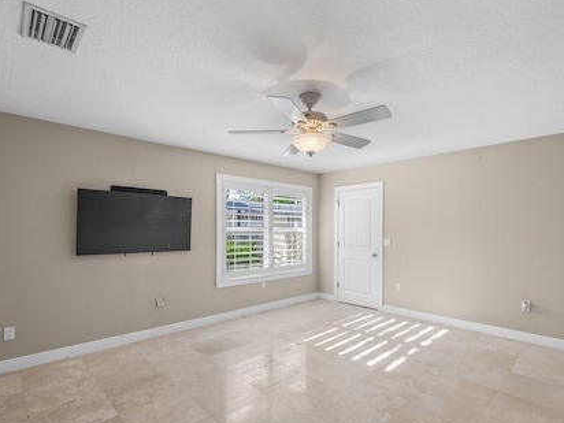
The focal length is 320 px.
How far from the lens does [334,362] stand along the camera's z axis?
10.5 ft

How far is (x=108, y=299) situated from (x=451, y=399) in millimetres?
3689

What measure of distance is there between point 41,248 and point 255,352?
8.14ft

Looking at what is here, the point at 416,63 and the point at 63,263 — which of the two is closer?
the point at 416,63

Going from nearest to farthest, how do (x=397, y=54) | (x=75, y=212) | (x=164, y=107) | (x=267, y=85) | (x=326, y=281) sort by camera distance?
(x=397, y=54), (x=267, y=85), (x=164, y=107), (x=75, y=212), (x=326, y=281)

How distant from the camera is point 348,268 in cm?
572

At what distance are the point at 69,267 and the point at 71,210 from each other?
2.05 feet

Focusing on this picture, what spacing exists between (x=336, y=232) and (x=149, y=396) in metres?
4.12

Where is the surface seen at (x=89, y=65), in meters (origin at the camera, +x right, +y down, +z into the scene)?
(-1.32, -1.00, 2.37)

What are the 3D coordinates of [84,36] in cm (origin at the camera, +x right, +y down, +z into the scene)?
(-116, -103, 204)

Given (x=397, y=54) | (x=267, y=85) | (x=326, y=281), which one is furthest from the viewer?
(x=326, y=281)

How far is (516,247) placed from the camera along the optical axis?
3808 mm

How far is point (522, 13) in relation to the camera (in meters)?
1.66

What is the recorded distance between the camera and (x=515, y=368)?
292 cm

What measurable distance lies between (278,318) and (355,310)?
137cm

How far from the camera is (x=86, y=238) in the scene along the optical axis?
11.9 feet

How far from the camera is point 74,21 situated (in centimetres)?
190

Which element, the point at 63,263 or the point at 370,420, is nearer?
the point at 370,420

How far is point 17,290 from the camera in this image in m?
3.29

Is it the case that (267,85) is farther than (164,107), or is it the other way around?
(164,107)

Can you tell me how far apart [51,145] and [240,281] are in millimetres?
2883

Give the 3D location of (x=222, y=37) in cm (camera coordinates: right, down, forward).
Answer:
(-34, -103, 199)

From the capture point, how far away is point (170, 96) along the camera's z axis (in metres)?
2.85
